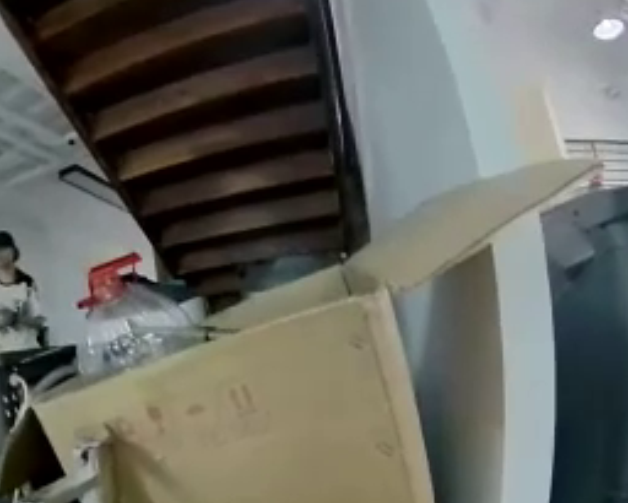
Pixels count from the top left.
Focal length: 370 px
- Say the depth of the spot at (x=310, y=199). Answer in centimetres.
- Looks like 222.6 centimetres.
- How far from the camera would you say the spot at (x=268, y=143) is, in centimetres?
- Maybe 190.7 centimetres.
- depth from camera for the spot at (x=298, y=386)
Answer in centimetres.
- Roughly 36.5 centimetres from the viewpoint.
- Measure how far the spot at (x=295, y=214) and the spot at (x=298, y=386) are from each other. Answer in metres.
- About 1.892 metres, straight-line.
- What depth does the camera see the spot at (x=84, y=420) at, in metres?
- Its depth is about 0.406 metres.
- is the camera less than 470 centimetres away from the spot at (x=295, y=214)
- yes
